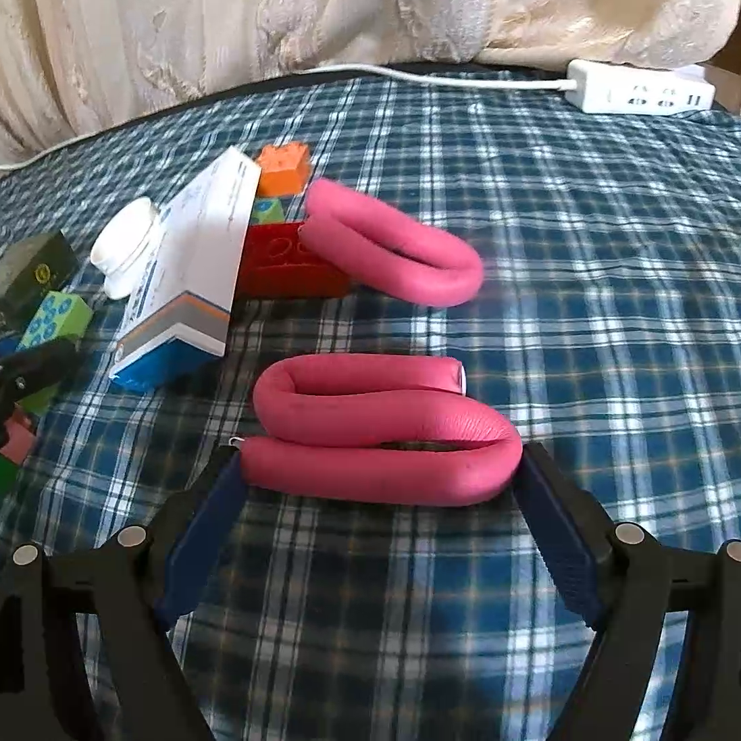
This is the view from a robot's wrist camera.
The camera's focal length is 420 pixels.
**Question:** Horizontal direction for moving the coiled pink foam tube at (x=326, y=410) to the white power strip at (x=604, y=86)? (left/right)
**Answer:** right

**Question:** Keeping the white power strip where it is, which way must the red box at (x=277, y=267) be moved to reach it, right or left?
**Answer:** right

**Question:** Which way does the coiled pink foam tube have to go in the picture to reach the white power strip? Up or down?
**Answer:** up

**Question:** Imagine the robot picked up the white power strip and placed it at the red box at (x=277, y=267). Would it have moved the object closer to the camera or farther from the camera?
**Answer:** closer

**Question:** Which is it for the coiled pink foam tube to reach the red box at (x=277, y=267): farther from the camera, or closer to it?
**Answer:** farther

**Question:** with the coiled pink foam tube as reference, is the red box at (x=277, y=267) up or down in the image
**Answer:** up

